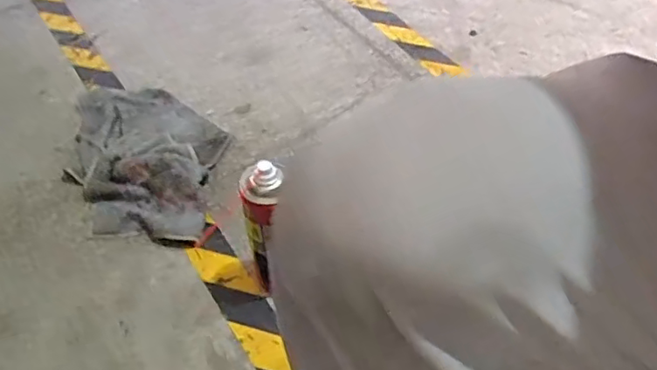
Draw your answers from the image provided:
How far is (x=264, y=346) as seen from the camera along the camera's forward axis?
73.8 centimetres

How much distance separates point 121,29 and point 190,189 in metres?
0.489

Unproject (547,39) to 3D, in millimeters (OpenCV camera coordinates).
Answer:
(451, -300, 1197)

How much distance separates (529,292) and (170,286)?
2.135ft

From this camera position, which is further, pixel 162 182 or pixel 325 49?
pixel 325 49

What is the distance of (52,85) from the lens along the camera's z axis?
3.525 feet

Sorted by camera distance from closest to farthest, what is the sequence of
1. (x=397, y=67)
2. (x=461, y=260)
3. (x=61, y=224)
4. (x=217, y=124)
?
(x=461, y=260) → (x=61, y=224) → (x=217, y=124) → (x=397, y=67)

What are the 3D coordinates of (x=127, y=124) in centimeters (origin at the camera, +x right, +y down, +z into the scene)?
(-33.7, -10.2, 97.6)

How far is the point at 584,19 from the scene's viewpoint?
49.35 inches

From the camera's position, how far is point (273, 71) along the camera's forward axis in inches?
42.86

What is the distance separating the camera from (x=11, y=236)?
84.4cm

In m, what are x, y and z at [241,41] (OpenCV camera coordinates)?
(-0.173, -0.286, 1.155)

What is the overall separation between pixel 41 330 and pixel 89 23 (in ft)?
2.267

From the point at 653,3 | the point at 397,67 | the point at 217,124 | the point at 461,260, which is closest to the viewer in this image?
the point at 461,260

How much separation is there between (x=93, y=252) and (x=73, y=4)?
645 mm

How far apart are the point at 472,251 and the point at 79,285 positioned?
2.280 ft

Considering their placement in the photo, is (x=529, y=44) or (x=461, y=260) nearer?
(x=461, y=260)

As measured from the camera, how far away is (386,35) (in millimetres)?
1187

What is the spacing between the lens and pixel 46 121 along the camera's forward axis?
39.23 inches

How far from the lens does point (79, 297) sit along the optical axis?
77.6 centimetres

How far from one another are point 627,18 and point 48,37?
1.207 meters

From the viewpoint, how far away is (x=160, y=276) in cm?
81.2

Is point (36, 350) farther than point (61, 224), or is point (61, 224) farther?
point (61, 224)
